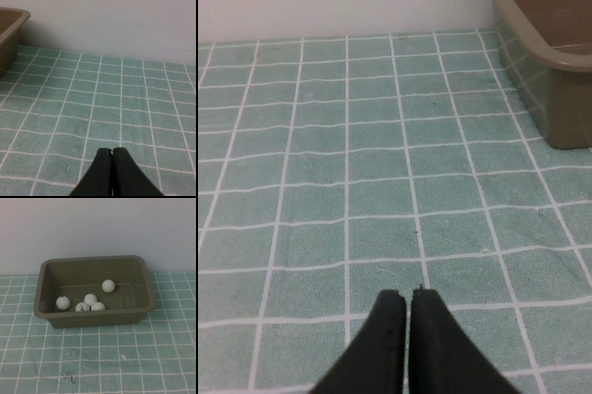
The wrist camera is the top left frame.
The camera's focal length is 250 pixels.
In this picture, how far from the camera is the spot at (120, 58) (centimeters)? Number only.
55.9
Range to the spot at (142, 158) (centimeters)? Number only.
31.8
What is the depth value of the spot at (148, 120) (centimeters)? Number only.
38.4
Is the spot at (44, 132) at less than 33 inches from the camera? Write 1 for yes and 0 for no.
1
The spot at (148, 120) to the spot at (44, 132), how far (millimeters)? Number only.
159
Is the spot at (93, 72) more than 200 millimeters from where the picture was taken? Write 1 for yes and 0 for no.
1
